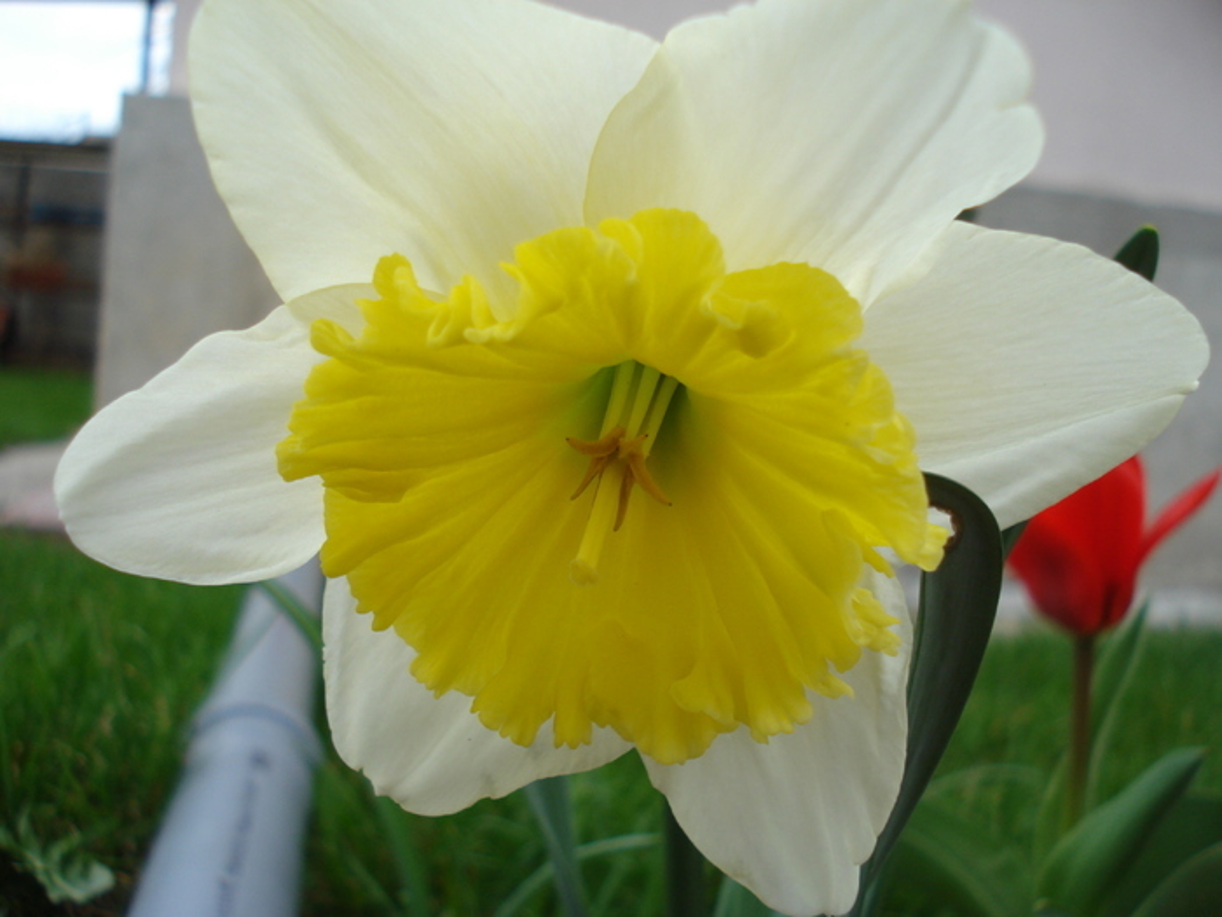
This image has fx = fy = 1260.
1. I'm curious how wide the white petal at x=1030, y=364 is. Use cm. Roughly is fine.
3 centimeters
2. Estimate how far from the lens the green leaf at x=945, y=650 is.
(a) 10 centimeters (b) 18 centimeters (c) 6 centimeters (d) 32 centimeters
(a) 10 centimeters
